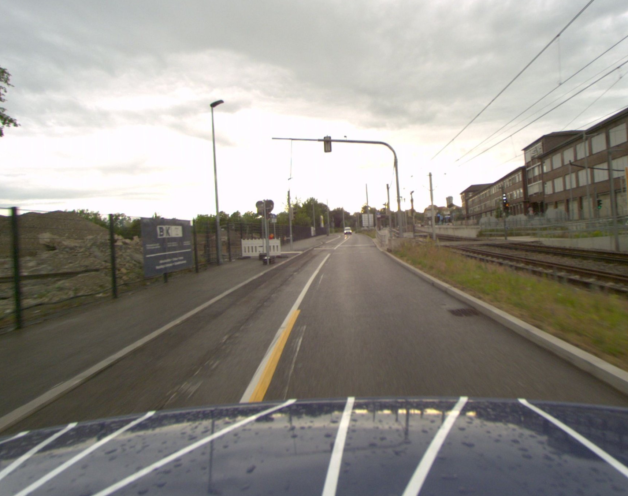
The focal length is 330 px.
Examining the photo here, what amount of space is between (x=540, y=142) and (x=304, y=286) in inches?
3007

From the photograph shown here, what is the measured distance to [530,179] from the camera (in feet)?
233

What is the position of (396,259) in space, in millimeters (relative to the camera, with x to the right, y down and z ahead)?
(4098, 541, 16005)

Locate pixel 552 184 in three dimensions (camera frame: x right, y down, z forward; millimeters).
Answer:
(46452, -12209, 59287)

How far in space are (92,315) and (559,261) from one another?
650 inches

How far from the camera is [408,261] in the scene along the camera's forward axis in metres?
14.6

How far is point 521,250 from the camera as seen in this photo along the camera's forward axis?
1851 centimetres

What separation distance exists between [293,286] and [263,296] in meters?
1.52

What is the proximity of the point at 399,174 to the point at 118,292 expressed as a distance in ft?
48.5

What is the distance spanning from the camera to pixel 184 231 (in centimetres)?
1274

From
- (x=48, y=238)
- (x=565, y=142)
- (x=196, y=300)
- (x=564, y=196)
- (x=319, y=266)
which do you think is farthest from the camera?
(x=565, y=142)

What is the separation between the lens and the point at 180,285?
11436mm

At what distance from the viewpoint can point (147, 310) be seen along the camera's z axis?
7.95 m

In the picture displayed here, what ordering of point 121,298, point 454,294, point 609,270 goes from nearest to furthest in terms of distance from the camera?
point 454,294 < point 121,298 < point 609,270

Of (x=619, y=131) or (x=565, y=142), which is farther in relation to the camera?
(x=565, y=142)

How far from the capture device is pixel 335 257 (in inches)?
740

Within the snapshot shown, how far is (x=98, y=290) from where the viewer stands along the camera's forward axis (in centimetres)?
1015

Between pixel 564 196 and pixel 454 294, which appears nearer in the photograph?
pixel 454 294

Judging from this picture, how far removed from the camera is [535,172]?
224ft

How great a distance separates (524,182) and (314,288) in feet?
267

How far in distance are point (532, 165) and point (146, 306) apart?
82.4m

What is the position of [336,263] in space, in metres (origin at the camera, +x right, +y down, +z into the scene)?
(1.18, 0.71, 15.97)

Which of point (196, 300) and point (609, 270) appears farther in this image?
point (609, 270)
